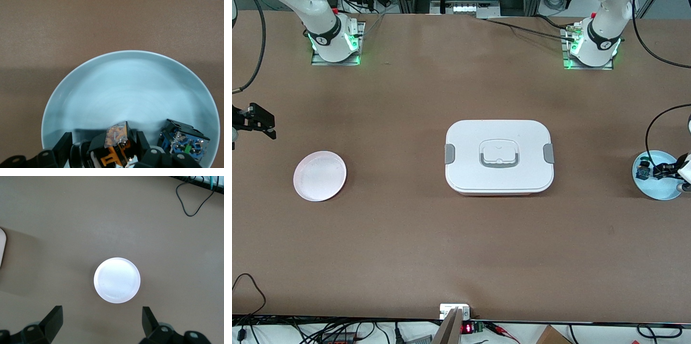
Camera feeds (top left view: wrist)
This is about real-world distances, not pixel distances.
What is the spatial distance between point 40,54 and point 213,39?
0.604ft

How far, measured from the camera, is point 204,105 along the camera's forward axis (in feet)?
0.46

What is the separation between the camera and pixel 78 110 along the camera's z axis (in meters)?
0.15

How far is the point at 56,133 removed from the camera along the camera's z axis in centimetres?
15.2

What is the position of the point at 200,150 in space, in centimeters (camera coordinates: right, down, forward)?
(8.6, 6.4, 13.2)

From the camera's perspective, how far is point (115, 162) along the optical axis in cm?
12.5

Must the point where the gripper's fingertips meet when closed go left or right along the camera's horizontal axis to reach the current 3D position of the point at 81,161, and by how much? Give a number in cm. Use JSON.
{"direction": "left", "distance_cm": 1.9}

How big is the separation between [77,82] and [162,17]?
11.0cm

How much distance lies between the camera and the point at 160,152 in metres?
0.11

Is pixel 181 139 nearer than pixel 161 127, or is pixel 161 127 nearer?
pixel 181 139

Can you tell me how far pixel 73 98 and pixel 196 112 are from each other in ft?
0.45

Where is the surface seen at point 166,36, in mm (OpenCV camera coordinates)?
(55, -51, 141)

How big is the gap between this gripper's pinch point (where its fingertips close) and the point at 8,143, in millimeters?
118

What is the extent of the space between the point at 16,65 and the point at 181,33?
18.0 centimetres

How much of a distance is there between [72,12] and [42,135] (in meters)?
0.13

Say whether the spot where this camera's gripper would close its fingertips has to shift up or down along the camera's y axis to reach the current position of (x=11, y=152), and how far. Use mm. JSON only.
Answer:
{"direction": "down", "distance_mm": 21}

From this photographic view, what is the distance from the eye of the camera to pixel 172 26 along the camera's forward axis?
5.46 inches

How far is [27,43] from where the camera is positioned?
14.3cm

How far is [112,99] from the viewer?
15.2cm

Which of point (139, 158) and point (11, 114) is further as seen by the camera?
point (11, 114)

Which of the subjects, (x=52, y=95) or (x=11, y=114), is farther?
(x=11, y=114)

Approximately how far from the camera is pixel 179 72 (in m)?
0.13

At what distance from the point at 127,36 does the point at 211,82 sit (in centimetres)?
10.6

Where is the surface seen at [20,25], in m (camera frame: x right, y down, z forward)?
(-0.096, -0.062, 0.139)

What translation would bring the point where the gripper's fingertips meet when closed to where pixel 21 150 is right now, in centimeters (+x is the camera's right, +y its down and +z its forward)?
(-10.3, 1.9, 0.3)
